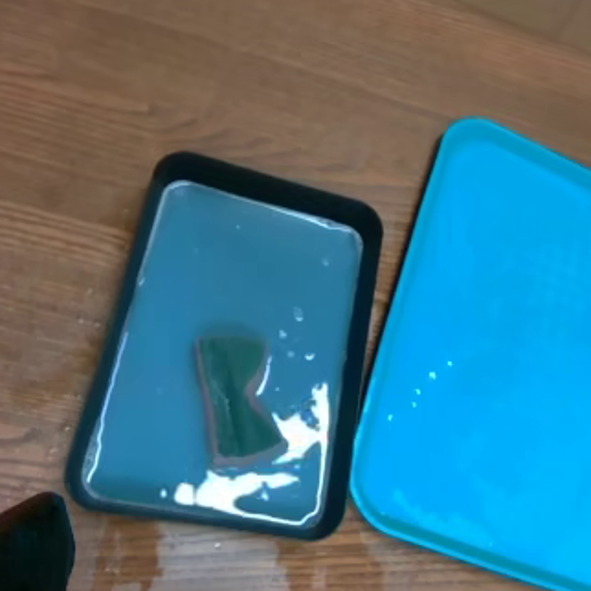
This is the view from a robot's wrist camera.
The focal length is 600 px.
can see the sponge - Yes
